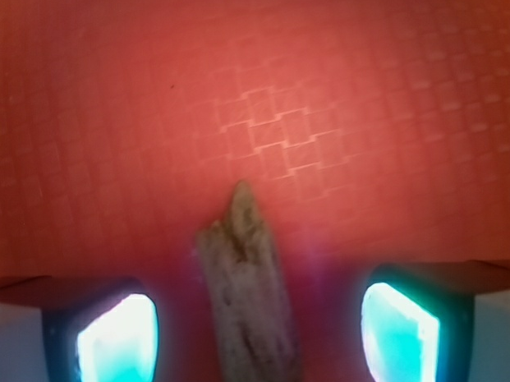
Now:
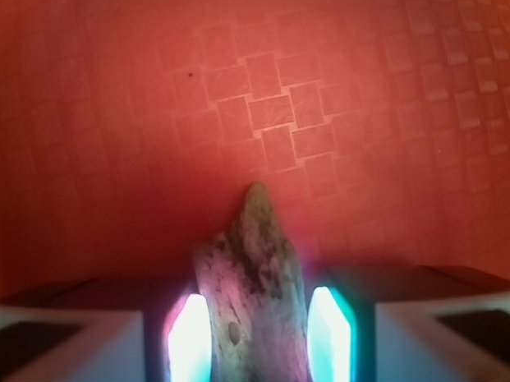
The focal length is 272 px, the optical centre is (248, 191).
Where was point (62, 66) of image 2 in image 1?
[81, 82]
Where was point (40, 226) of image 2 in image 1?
[61, 199]
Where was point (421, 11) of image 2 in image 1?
[358, 27]
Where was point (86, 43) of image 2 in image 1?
[99, 65]
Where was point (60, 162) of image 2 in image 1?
[78, 151]
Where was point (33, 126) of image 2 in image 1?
[59, 125]
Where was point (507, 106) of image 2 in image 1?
[444, 100]
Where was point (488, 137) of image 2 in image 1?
[424, 127]
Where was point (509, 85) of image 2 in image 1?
[446, 81]
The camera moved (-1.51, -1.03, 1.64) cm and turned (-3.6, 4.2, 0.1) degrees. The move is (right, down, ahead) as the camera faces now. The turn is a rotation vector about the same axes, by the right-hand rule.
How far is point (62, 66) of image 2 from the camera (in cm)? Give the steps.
Match in image 1: (81, 82)
Lens distortion: too large to triangulate
Estimated depth ≈ 5.6 cm
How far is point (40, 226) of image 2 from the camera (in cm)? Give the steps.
Match in image 1: (61, 199)
Lens distortion: too large to triangulate
Estimated depth ≈ 5.9 cm
